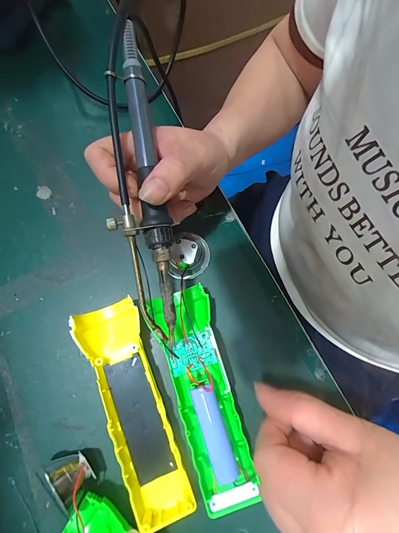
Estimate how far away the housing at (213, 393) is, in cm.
22.7
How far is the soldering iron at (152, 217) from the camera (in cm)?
18.9
